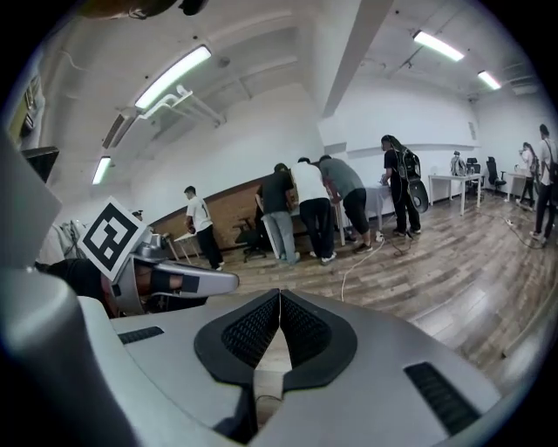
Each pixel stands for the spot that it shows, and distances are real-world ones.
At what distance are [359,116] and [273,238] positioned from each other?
2.696m

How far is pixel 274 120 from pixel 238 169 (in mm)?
1109

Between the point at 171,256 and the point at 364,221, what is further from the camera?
the point at 171,256

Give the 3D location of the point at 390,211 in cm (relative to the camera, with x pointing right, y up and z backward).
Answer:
(239.1, 25.7, -235.3)

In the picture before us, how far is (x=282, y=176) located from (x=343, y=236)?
127.8 centimetres

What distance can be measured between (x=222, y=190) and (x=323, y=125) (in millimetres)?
2201

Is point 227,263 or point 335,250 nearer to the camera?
point 335,250

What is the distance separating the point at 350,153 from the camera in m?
2.094

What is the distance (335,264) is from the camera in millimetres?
1620

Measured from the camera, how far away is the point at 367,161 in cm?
209.5

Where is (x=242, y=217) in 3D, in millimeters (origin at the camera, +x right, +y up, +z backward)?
(-796, 121, -2715)

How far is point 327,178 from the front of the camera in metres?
1.619

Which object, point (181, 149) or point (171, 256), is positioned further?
point (171, 256)

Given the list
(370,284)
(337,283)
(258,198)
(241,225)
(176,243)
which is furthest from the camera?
(176,243)

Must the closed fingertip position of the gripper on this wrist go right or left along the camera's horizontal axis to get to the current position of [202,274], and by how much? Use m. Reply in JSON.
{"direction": "left", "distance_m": 0.086}

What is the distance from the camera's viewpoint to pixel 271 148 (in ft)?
7.027

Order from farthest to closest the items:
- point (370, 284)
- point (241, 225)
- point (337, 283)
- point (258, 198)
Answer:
point (241, 225), point (258, 198), point (337, 283), point (370, 284)

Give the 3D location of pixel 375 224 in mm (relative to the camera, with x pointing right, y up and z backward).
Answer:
(1883, -25, -2262)

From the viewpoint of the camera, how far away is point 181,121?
5.882 feet

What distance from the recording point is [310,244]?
2301 millimetres

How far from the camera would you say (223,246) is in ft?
9.811

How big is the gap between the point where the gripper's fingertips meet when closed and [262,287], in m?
1.672

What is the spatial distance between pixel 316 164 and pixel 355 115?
48.46 inches

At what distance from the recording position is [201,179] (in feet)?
7.950

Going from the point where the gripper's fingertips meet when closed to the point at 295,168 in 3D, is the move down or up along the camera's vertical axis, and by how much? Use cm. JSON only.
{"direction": "up", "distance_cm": 73.9}

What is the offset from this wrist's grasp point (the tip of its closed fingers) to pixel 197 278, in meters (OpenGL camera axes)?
(-0.092, -0.012, -0.028)

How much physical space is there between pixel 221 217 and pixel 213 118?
2.017 m
